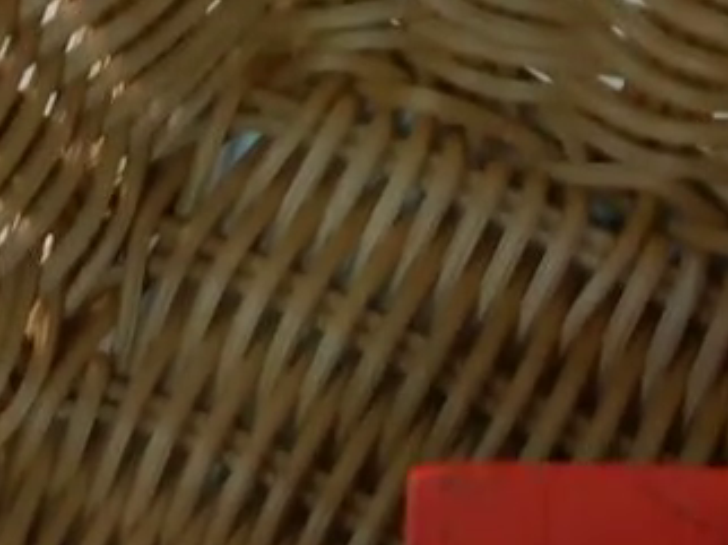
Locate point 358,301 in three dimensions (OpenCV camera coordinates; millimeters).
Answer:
(-1, 4, 174)

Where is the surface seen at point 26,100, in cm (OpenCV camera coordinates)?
(-3.8, -2.0, 15.7)

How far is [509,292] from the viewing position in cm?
17.3

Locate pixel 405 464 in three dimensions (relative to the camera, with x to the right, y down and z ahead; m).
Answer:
(0.005, 0.024, 0.170)

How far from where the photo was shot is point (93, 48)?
0.16 m

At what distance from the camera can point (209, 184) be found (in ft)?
0.58

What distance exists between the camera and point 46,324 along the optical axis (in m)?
0.17

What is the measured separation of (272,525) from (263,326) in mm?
25

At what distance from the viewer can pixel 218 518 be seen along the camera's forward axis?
0.17m

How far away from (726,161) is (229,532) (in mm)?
74

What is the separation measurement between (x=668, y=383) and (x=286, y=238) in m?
0.05

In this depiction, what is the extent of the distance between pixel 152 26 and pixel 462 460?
0.07m

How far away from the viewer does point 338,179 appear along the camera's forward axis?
17.7 cm

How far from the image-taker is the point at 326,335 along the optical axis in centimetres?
17.3

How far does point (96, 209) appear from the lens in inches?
6.77

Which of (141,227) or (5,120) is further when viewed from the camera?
(141,227)

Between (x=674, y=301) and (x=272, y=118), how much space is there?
5.5 cm

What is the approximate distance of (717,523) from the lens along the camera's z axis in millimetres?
115
